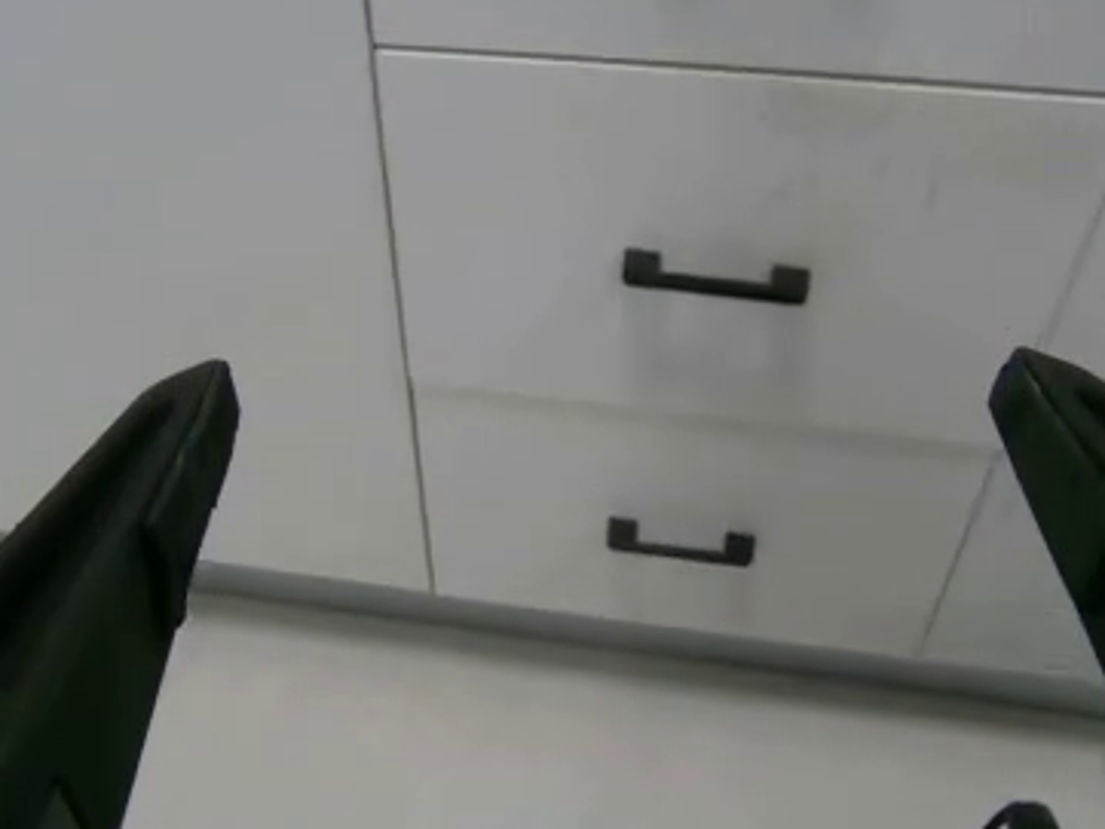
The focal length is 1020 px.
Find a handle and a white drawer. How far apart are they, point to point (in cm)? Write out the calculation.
Handle: at (788, 282), depth ≈ 53.4 cm
White drawer: at (898, 188), depth ≈ 50.4 cm
Offset across the image ≈ 6.4 cm
Depth offset = 53.4 − 50.4 = 3.0 cm
Total distance = √(offset across the image² + depth offset²) = √(6.4² + 3.0²) = 7.1 cm
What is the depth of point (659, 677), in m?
0.831
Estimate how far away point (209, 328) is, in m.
0.641
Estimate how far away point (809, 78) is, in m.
0.478
